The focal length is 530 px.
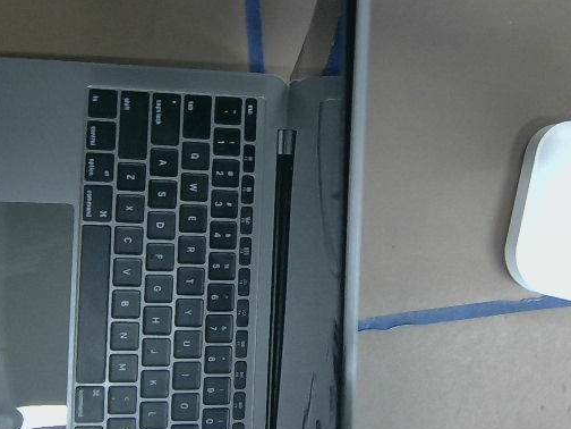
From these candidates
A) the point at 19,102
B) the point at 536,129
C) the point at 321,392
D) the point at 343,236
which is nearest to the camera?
the point at 343,236

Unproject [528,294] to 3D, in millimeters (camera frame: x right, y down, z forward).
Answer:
(172, 57, 370)

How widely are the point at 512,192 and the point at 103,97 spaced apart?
280 mm

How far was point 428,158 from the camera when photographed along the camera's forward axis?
0.36 meters

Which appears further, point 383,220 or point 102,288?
point 383,220

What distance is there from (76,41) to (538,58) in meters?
0.31

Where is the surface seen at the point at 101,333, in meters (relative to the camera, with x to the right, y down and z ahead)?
(-0.111, 0.071, 0.323)

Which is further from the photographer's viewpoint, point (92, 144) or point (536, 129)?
point (536, 129)

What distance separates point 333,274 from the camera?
0.13 m

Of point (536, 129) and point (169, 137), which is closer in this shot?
point (169, 137)

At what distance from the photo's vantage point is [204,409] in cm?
32.8

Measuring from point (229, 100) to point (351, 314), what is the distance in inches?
9.22

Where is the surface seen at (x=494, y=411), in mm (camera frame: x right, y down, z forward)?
(146, 138, 368)

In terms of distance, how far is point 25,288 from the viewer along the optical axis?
321mm

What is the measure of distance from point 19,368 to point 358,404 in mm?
212

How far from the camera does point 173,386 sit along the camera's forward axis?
32.6 centimetres

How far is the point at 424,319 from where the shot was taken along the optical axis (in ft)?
1.18

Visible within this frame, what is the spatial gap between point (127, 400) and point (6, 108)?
0.623 ft

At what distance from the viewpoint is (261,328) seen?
33.3cm

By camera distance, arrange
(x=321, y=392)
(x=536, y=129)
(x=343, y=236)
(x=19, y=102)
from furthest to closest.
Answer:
(x=536, y=129) > (x=19, y=102) > (x=321, y=392) > (x=343, y=236)

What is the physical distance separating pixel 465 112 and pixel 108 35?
241 millimetres

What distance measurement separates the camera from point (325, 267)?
14.1 cm

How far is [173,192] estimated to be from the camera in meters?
0.33
